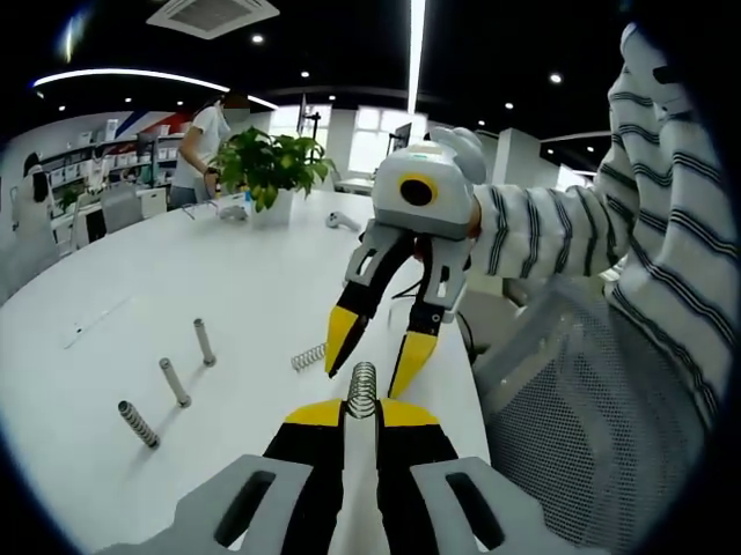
The spring located at [365, 387] — how wide is it in reality? -> 0.016m
What is the true 3D distance from the spring located at [365, 387] to the potted plant located at [269, 174]? -> 0.689m
